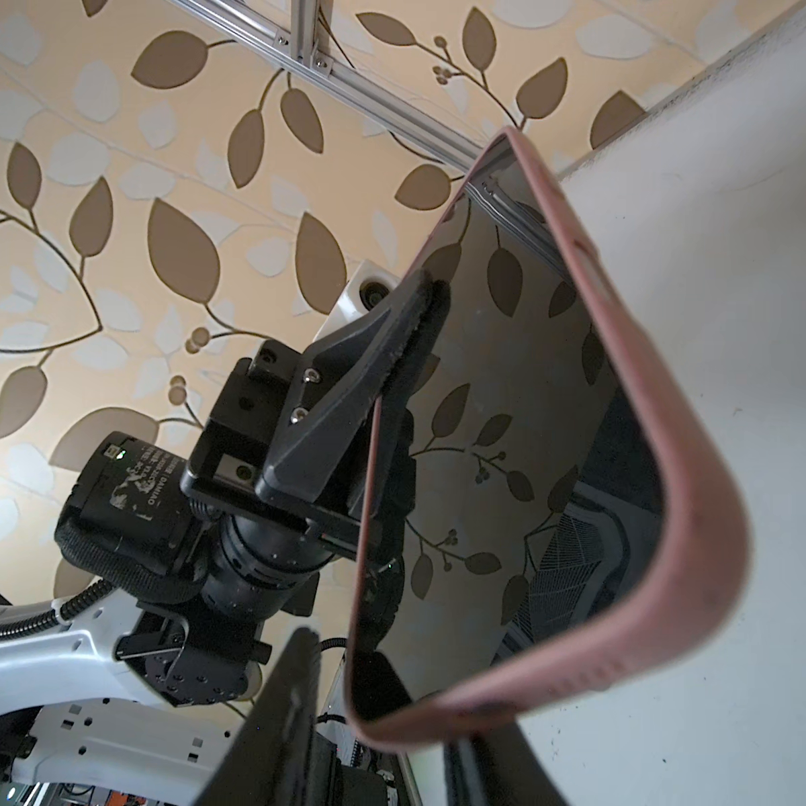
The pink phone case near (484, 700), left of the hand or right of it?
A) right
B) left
A
